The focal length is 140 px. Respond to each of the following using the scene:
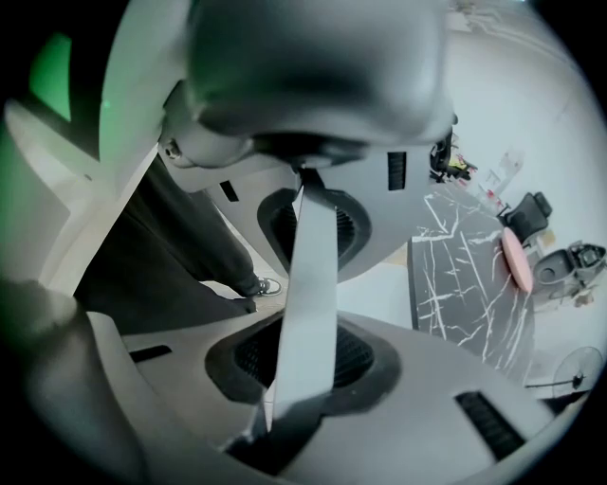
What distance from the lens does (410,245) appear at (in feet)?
0.735

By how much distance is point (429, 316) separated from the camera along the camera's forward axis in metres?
0.158

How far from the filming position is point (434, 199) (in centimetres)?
29.6

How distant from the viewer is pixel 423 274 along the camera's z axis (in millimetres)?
193
